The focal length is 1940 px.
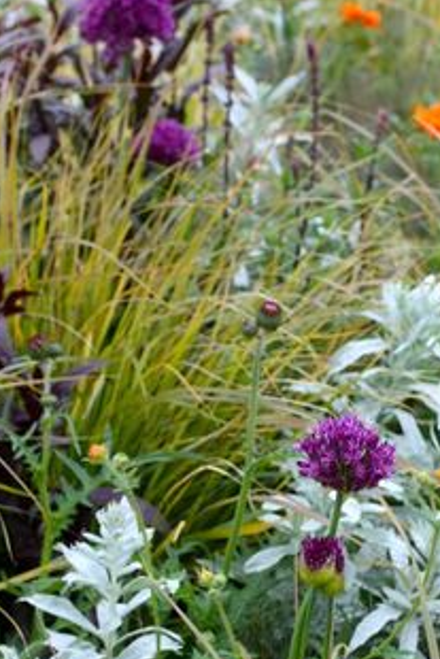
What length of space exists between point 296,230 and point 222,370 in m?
0.54

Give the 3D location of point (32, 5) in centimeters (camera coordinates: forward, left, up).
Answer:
(439, 41, 71)

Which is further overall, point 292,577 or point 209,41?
point 209,41

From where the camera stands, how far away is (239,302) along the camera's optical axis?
328 cm

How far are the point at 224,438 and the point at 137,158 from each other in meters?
0.70

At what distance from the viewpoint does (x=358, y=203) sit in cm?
365

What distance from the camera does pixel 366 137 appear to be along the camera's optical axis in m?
4.35

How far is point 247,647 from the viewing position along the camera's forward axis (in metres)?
2.78

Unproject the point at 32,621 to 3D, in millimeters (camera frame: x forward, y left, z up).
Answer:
(2886, 279, -435)

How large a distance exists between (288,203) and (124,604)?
4.11 ft

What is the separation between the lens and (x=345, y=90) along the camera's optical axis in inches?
186

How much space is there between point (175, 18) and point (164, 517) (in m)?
1.24

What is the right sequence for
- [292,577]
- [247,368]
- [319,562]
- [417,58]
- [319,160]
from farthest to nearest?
[417,58], [319,160], [247,368], [292,577], [319,562]

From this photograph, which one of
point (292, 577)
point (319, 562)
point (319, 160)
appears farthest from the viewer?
point (319, 160)

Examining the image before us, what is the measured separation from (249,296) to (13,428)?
478 mm

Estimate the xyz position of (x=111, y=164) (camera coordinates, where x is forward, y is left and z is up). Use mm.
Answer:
(3687, 202, 306)

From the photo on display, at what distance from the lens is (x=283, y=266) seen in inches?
140

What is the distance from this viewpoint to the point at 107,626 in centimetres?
247

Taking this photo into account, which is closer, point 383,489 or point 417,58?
point 383,489

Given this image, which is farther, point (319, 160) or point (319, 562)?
point (319, 160)

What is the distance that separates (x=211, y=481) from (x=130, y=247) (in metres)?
0.53

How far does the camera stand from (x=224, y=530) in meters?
2.96

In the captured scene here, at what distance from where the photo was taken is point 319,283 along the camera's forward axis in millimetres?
3460
